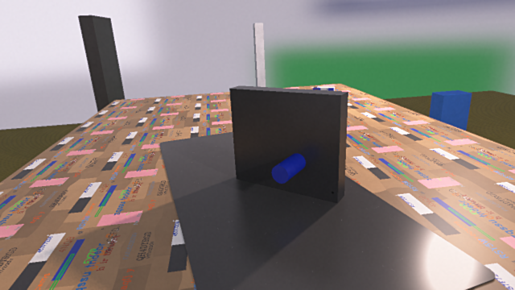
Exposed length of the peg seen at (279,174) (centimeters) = 5.5
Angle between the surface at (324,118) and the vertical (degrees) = 0
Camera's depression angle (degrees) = 19
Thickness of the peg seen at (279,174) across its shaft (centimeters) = 2.7
